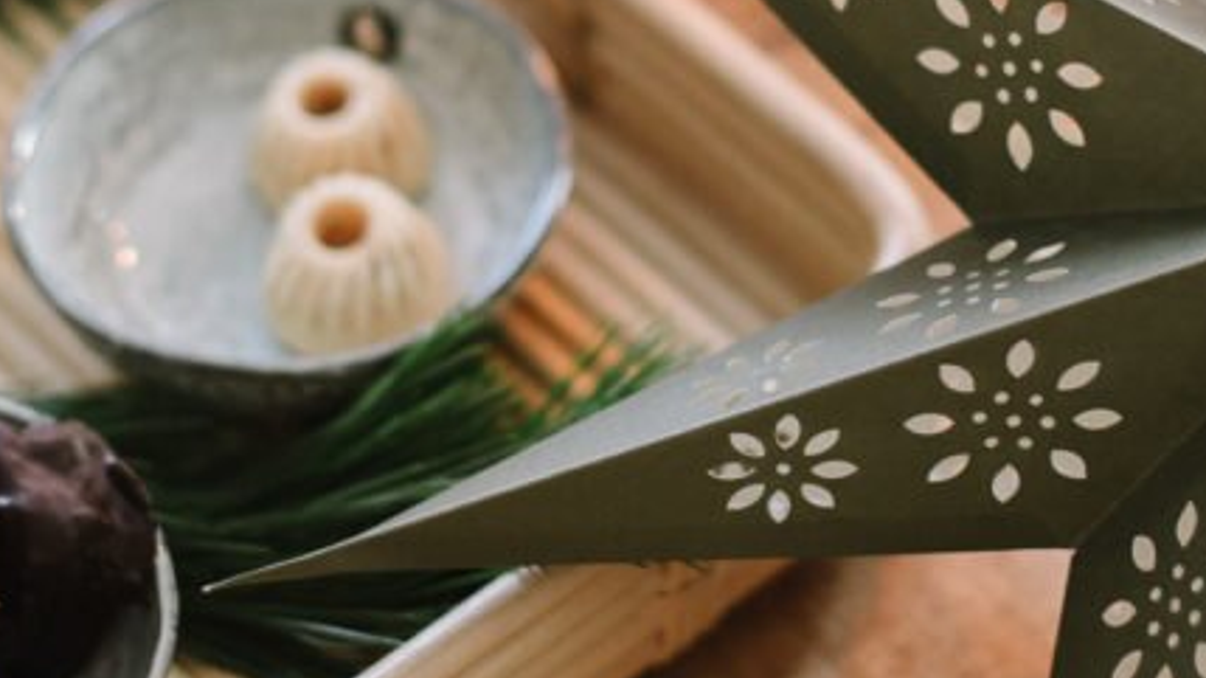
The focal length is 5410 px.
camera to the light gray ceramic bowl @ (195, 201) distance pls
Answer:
1.086 metres.
